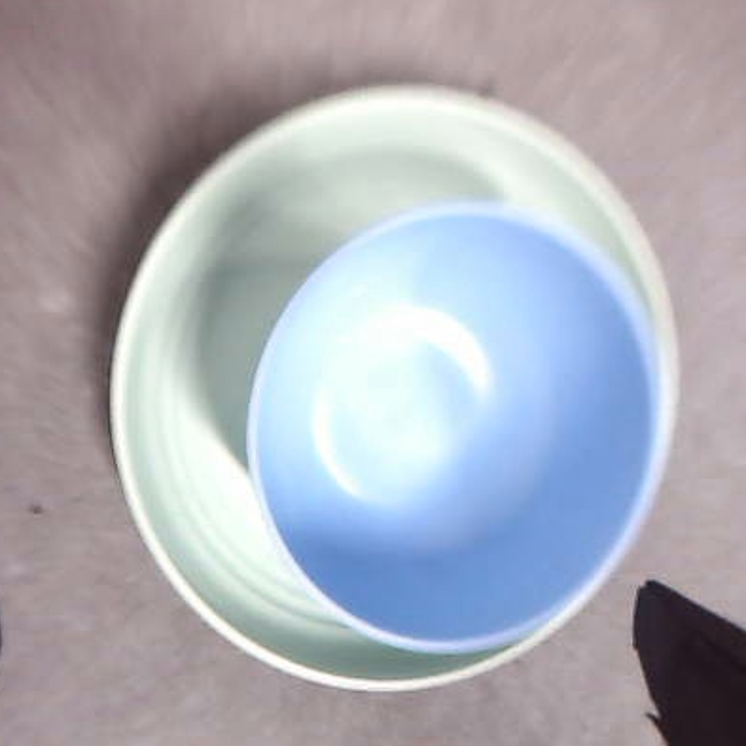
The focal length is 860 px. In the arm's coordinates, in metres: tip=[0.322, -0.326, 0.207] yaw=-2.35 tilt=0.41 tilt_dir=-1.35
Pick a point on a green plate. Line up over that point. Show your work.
Green plate: at (347, 161)
Going straight down, the gripper lands at: (209, 483)
Offset right in the image ≈ 0.047 m
Offset up in the image ≈ 0.109 m
Image right, in the arm's axes = (cos(yaw), sin(yaw)) = (cos(-2.35), sin(-2.35)) = (-0.703, -0.711)
Image up, in the arm's axes = (-sin(yaw), cos(yaw)) = (0.711, -0.703)
Move = offset right × image right + offset up × image up = 0.047 × (-0.703, -0.711) + 0.109 × (0.711, -0.703) = (0.044, -0.110) m
Target = tip + move = (0.322, -0.326) + (0.044, -0.110) = (0.366, -0.436) m
Distance to move = √(0.044² + (-0.110)²) = 0.118 m
Lined up to begin with (within 0.02 m)? 0.118 ≥ 0.02, so no
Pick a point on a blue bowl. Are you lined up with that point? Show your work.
Blue bowl: at (455, 455)
Going straight down, the gripper lands at: (209, 483)
Offset right in the image ≈ 0.091 m
Offset up in the image ≈ 0.006 m
Image right, in the arm's axes = (cos(yaw), sin(yaw)) = (cos(-2.35), sin(-2.35)) = (-0.703, -0.711)
Image up, in the arm's axes = (-sin(yaw), cos(yaw)) = (0.711, -0.703)
Move = offset right × image right + offset up × image up = 0.091 × (-0.703, -0.711) + 0.006 × (0.711, -0.703) = (-0.060, -0.069) m
Target = tip + move = (0.322, -0.326) + (-0.060, -0.069) = (0.262, -0.395) m
Distance to move = √((-0.060)² + (-0.069)²) = 0.091 m
Lined up (within 0.02 m)? 0.091 ≥ 0.02, so no
